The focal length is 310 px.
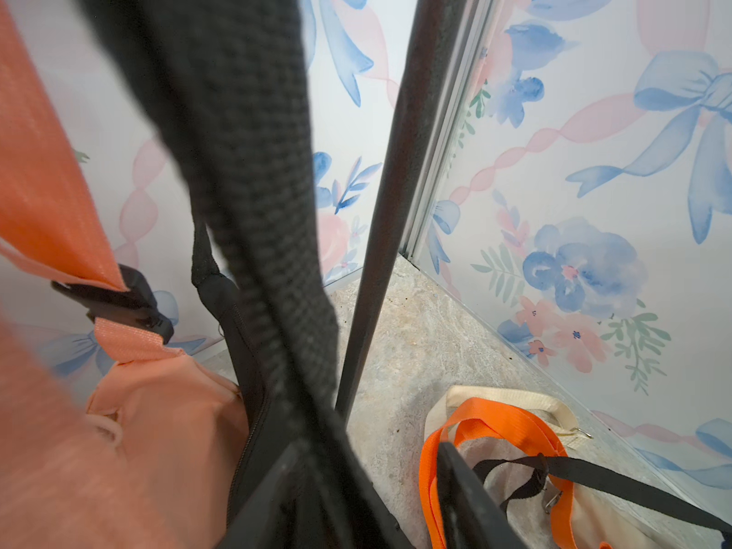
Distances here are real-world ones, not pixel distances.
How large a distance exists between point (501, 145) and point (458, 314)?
0.881 ft

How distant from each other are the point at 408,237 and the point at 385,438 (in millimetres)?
386

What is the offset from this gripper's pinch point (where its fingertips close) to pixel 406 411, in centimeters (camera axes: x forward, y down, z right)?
(31.6, 12.2, 5.3)

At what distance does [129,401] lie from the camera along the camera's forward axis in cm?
21.6

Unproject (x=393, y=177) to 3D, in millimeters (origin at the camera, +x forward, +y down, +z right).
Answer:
(142, -42, 13)

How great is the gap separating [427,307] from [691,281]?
1.114 ft

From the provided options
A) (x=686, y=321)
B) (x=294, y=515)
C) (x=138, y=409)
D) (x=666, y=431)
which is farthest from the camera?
(x=666, y=431)

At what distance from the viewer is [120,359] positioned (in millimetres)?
198

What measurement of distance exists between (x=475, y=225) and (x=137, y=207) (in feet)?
1.605

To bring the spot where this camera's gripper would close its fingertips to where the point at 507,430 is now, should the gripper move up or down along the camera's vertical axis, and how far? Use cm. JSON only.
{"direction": "down", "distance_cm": 12.2}

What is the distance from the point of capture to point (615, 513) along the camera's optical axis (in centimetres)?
31.9

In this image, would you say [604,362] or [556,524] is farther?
[604,362]

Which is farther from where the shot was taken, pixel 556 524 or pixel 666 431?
pixel 666 431

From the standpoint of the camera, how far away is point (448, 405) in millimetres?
405

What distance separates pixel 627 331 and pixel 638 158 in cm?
22.2

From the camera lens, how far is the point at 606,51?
0.346 meters

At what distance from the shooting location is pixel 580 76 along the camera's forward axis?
1.218 feet

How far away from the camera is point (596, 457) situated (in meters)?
0.410

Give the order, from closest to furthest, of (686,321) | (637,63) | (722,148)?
(722,148) < (637,63) < (686,321)

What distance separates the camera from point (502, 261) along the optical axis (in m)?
0.537

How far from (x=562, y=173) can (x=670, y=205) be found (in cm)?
12.2

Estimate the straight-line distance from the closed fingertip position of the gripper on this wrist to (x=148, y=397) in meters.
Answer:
0.205

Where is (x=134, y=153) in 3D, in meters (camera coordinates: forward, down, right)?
(0.270, -0.098, -0.199)

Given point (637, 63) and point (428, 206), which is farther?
point (428, 206)

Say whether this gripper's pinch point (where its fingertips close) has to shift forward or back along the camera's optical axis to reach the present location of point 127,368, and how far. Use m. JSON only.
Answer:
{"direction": "forward", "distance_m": 0.114}

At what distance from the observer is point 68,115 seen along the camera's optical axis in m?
0.232

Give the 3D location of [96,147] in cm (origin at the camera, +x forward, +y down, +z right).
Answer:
(25.1, -9.5, -21.6)
